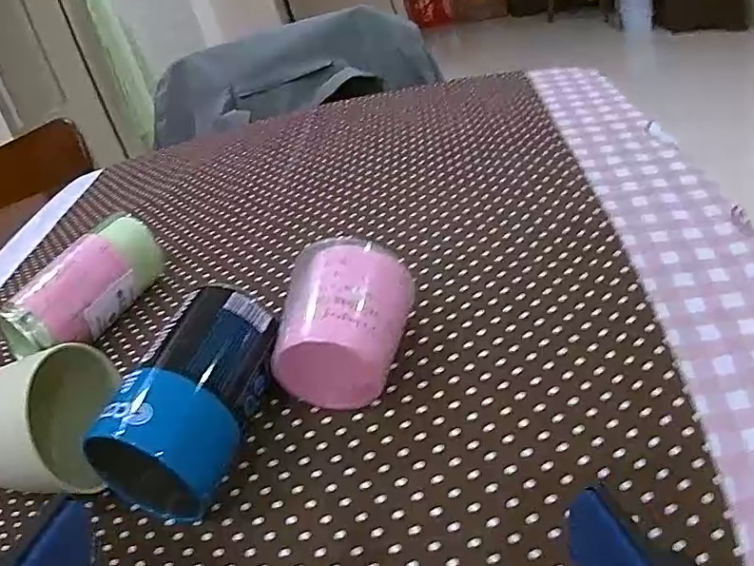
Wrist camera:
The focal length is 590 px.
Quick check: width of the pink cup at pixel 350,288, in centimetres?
5.9
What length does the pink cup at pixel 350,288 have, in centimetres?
8.6
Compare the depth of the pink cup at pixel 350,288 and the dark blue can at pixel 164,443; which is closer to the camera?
dark blue can
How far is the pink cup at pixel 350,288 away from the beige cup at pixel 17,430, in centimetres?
17.6
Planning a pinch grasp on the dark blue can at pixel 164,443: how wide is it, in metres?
0.058
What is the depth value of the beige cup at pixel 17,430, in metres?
0.250
